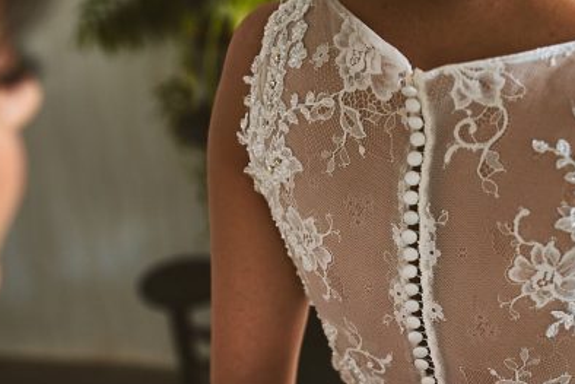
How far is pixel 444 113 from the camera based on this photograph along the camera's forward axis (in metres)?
0.84

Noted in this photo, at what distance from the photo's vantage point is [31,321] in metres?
3.42

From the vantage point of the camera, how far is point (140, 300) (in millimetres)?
3289

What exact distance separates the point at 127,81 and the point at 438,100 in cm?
228

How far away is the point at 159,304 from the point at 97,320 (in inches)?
26.5

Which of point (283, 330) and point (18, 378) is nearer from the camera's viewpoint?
point (283, 330)

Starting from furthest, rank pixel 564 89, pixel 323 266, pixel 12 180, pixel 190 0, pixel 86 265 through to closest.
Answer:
pixel 86 265 → pixel 190 0 → pixel 323 266 → pixel 564 89 → pixel 12 180

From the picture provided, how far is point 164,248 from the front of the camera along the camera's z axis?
3183mm

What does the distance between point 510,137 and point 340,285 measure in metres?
0.25

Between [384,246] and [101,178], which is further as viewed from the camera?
[101,178]

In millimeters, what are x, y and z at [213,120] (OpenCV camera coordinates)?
(-76, -75, 1070)

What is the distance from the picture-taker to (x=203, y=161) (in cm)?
296

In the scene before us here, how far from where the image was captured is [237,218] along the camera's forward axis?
1.08m

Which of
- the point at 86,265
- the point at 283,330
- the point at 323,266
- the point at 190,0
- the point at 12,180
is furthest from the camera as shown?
the point at 86,265

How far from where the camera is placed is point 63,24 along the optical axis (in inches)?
118

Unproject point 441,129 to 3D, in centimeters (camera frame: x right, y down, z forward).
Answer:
(13, -5, 84)

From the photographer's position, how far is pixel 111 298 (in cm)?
331

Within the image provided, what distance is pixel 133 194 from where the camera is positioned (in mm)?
3148

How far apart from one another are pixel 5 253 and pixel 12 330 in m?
0.30

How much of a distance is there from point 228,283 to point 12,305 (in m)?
2.47

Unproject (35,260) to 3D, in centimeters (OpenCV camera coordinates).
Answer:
(-82, 23, 331)

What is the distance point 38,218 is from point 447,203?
8.41ft

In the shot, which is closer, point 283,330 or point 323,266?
point 323,266
